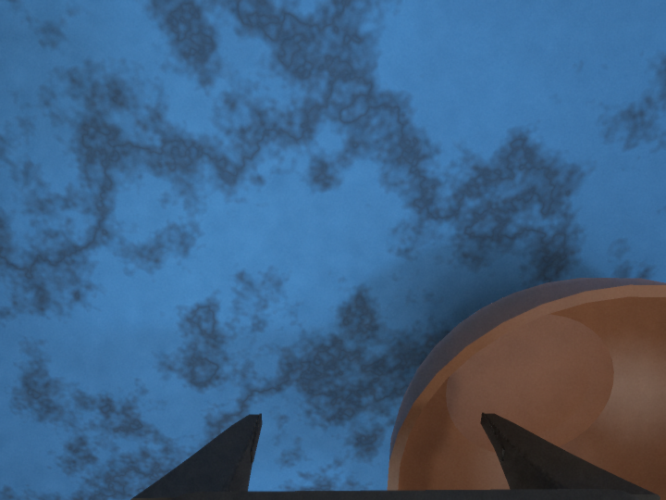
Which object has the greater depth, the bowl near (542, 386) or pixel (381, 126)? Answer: The bowl near (542, 386) is farther.
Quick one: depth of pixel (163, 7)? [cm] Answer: Maybe 11.1 centimeters.
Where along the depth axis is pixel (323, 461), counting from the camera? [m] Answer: Depth: 0.159 meters.
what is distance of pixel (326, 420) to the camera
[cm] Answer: Somewhere near 15.3 centimeters.
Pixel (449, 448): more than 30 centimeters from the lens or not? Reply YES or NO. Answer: NO
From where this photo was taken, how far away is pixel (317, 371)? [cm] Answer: The camera is 14.6 centimeters from pixel (317, 371).
